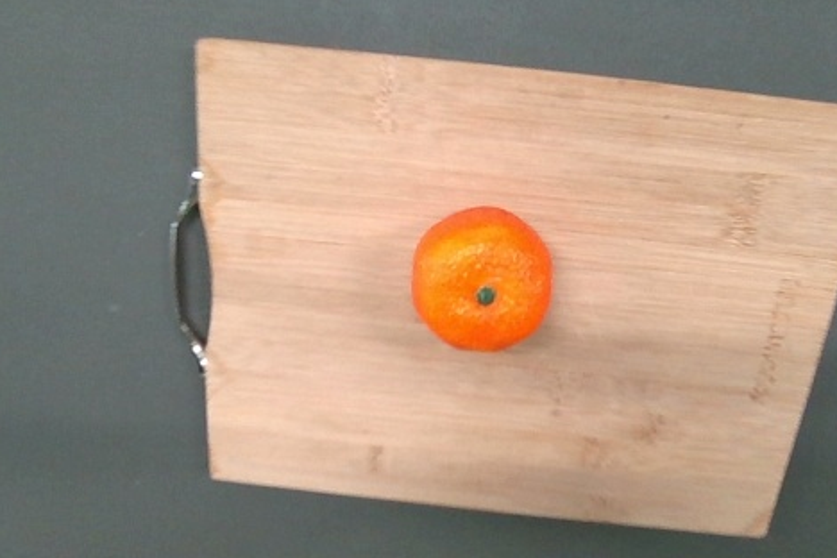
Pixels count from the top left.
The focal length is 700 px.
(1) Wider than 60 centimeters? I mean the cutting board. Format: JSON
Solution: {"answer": false}
